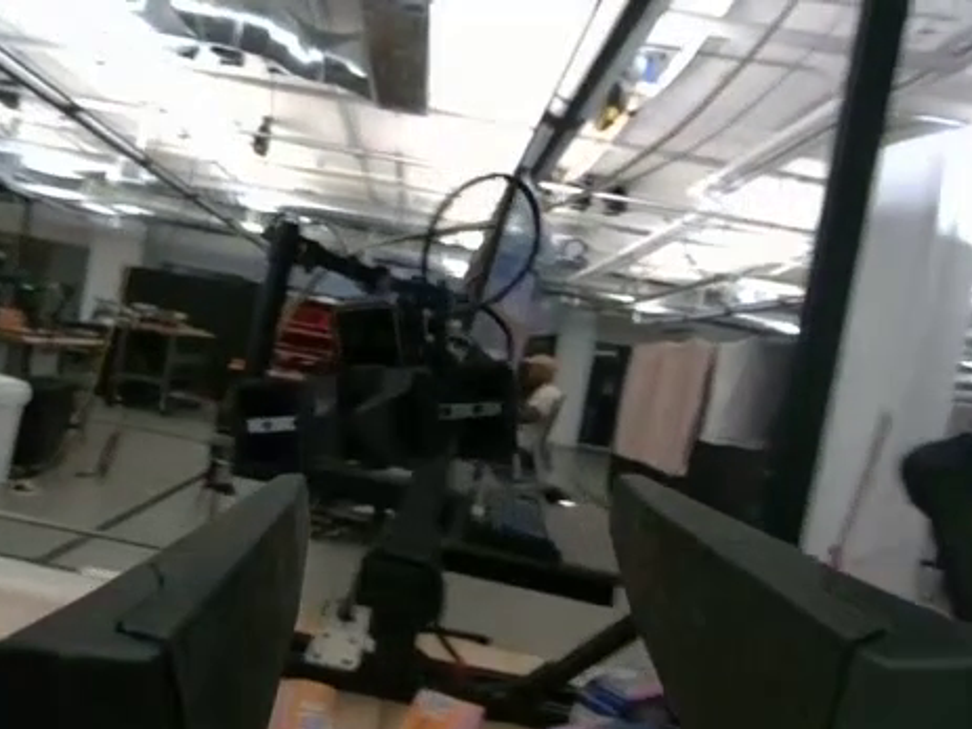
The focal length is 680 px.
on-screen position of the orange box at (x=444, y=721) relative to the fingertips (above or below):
below
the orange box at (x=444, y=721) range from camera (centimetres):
43.4
